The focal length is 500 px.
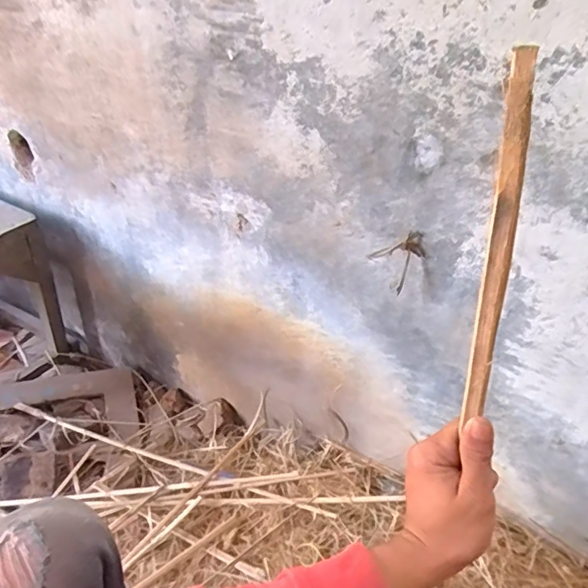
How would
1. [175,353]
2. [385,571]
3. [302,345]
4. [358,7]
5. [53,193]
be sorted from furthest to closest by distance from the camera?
1. [175,353]
2. [53,193]
3. [302,345]
4. [358,7]
5. [385,571]

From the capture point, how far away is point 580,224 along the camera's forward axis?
0.574 meters

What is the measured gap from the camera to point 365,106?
620 mm

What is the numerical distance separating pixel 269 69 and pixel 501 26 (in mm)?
282

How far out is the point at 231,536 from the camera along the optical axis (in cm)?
89.3

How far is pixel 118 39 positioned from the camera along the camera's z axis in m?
0.731

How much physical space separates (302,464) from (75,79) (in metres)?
0.803

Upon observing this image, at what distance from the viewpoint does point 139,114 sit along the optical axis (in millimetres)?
790

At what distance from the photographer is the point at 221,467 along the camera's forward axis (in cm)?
99.1

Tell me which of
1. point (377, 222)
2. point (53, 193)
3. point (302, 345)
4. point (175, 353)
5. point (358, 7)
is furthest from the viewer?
point (175, 353)

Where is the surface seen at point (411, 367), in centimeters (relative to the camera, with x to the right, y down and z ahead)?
(19.1, 12.0, 80.8)

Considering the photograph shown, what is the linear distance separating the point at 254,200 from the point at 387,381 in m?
0.368

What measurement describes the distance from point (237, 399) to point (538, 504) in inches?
23.82

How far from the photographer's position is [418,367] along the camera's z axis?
805 millimetres

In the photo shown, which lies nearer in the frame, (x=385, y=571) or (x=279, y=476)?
(x=385, y=571)

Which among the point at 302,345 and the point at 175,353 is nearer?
the point at 302,345

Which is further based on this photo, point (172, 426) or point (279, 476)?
point (172, 426)

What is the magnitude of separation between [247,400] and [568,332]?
65.5 centimetres

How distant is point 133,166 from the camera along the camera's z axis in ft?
2.762

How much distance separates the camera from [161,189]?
2.776 feet

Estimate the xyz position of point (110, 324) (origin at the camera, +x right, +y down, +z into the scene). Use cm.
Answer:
(-42.7, 7.0, 115.9)

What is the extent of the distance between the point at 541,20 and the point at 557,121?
102 millimetres

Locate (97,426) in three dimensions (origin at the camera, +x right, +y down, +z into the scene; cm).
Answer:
(-41.7, 28.0, 105.2)
